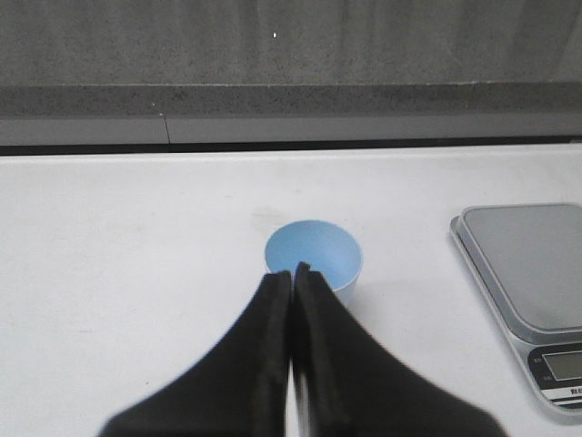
Q: Where along the depth axis is the point at (354, 179), counting from the camera?
(a) 54.0 centimeters
(b) 104.5 centimeters
A: a
Q: Does the point at (281, 372) or the point at (406, 189) sit farther from the camera?
(a) the point at (281, 372)
(b) the point at (406, 189)
A: b
Q: 23 centimeters — is the point at (431, 264) closer than that to the camera?
(a) Yes
(b) No
A: b
Q: Determine whether the point at (523, 86) is positioned at a distance of less than 39 centimeters from the camera.
(a) No
(b) Yes
A: a
Q: How distant is the point at (59, 367) from the point at (431, 264)?
(a) 33.9 centimeters
(b) 12.2 centimeters
(c) 20.3 centimeters
A: a
Q: Give an estimate of the distance between the point at (354, 179) and the point at (102, 55).
(a) 17.7 centimeters
(b) 35.2 centimeters
(c) 8.9 centimeters
(d) 70.3 centimeters
A: b
Q: Pick the farther one: the point at (102, 55) or the point at (59, 367).
(a) the point at (59, 367)
(b) the point at (102, 55)
A: b
